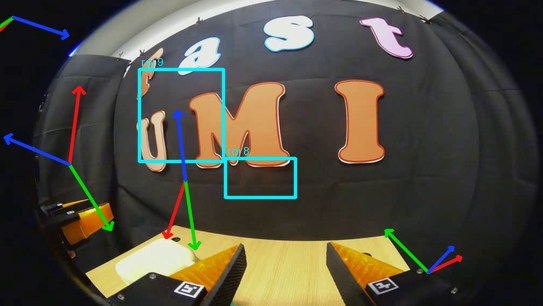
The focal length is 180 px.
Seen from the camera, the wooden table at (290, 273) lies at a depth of 16.4 in.
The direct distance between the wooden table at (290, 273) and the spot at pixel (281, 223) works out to 8.8 in.
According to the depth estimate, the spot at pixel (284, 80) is 20.1 in from the camera.
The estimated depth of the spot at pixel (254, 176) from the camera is 23.0 in.
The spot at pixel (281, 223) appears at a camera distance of 23.8 in.
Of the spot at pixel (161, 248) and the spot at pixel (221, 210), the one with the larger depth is the spot at pixel (221, 210).
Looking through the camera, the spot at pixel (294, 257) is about 19.7 in away.
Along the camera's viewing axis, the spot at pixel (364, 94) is 18.2 in out.
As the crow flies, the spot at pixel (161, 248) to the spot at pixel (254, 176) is 16.8 in.
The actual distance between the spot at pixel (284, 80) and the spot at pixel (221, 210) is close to 23.8 in.
